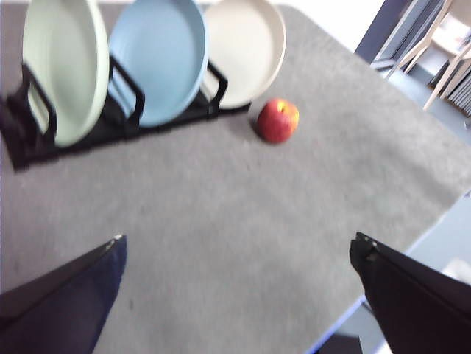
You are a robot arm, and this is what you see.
(1) What offset, measured in the gripper's frame, separates the fingertips from the blue plate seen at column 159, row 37 (centimetres)? Answer in JSON. Positive means right and down and forward.
Solution: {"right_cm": -12, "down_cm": -9, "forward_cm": 42}
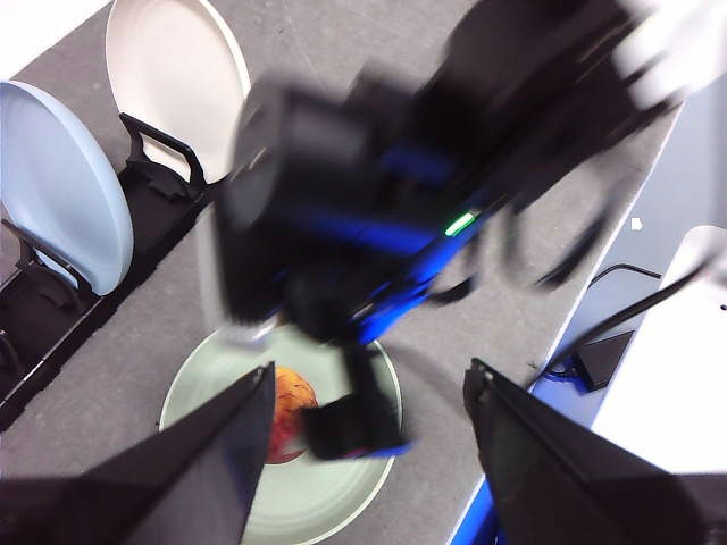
(2) What offset, measured in the gripper's frame, separates the fingertips from the plate seen at column 309, row 499 (centimetres)? Answer in JSON. Count right and down and forward as positive.
Solution: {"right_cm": -5, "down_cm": 24, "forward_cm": 20}
